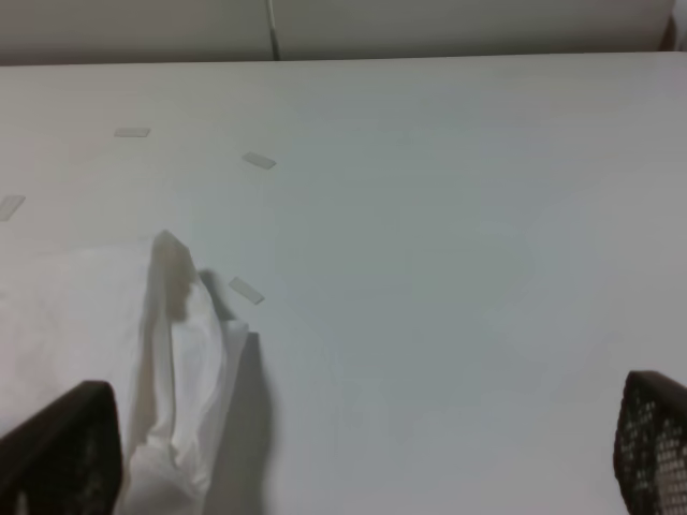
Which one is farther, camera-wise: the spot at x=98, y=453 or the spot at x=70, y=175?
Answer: The spot at x=70, y=175
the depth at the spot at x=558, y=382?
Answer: Around 36.5 centimeters
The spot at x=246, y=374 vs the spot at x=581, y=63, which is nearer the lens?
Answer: The spot at x=246, y=374
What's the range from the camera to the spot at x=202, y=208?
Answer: Around 49.2 centimeters
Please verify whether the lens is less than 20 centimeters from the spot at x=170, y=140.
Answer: No
